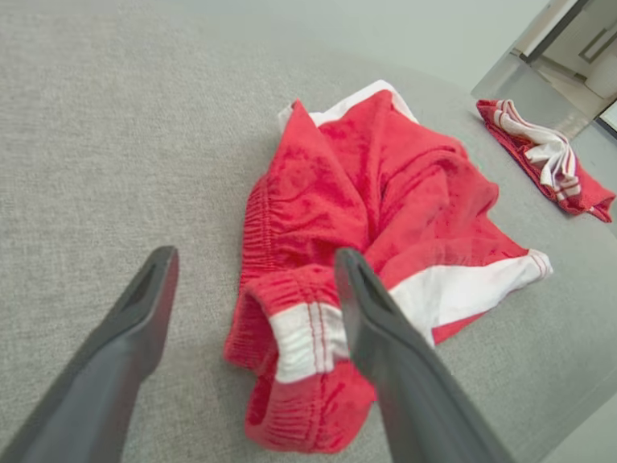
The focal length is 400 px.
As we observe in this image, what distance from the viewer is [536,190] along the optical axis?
0.505m

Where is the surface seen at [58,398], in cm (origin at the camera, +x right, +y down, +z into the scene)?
(-4.0, 2.7, 5.6)

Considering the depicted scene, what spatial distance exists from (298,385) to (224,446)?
0.063 metres

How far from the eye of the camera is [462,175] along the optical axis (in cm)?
29.9

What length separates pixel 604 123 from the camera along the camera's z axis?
346.2cm

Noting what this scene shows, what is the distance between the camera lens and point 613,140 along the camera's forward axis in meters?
3.389

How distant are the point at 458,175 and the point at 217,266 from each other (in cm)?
19.1

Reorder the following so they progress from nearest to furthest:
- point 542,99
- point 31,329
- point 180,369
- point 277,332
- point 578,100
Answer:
point 277,332 → point 31,329 → point 180,369 → point 542,99 → point 578,100

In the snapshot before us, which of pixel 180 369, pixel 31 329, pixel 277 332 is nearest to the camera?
pixel 277 332

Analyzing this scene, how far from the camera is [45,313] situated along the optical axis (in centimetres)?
13.8

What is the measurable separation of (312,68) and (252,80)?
0.342ft

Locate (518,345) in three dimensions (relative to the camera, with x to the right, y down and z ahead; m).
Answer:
(0.151, 0.083, 0.305)

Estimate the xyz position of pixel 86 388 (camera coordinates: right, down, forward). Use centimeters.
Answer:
(-3.6, 2.6, 5.9)

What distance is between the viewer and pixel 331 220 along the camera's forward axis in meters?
0.191

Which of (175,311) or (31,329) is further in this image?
(175,311)

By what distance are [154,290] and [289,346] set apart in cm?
4.6

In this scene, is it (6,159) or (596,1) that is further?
(596,1)

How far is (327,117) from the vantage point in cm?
29.2

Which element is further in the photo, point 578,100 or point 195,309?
point 578,100

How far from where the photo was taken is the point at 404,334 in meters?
0.079

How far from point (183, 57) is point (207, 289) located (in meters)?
0.203

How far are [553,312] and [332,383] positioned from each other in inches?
11.97

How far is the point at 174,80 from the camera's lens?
0.268 m
